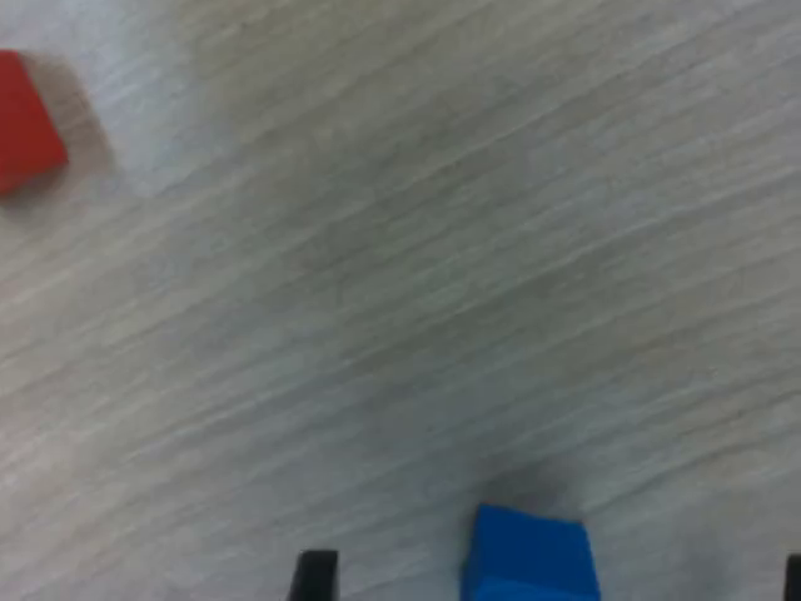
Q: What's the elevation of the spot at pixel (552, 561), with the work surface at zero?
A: 0.018 m
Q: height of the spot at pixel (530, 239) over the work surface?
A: 0.000 m
